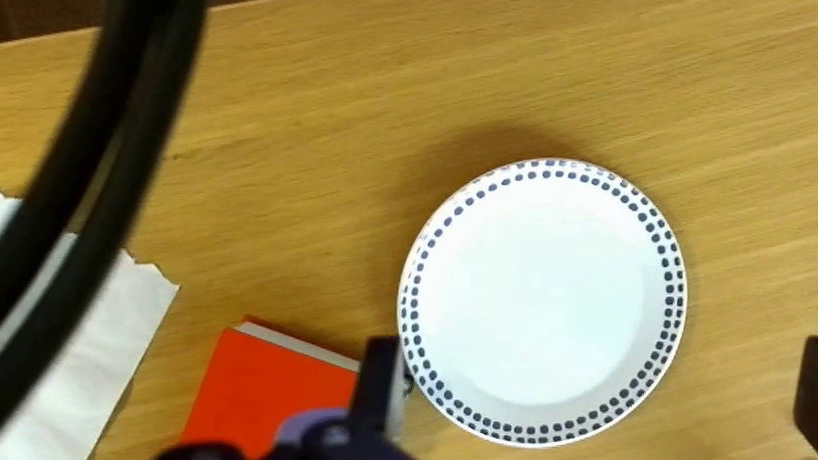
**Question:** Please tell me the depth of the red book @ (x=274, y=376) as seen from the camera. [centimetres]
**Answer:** 60.0 cm

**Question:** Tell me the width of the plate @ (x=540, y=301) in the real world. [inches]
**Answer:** 10.4 in

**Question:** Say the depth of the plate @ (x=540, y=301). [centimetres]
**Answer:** 66.5 cm

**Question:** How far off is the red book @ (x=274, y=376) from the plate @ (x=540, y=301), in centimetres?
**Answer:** 24.1 cm

